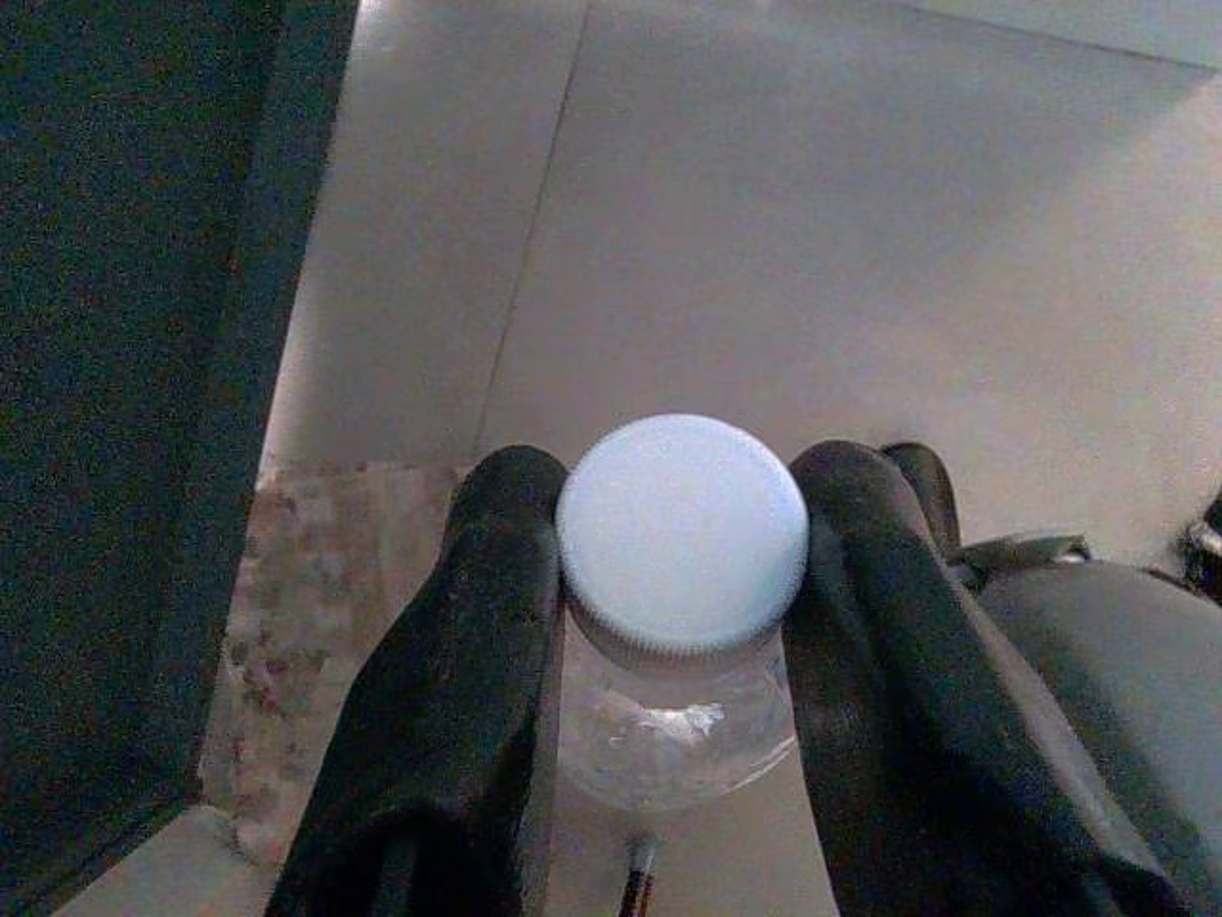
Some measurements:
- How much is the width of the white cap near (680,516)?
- Around 0.027 m, I'd say.
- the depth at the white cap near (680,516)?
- Around 0.086 m.
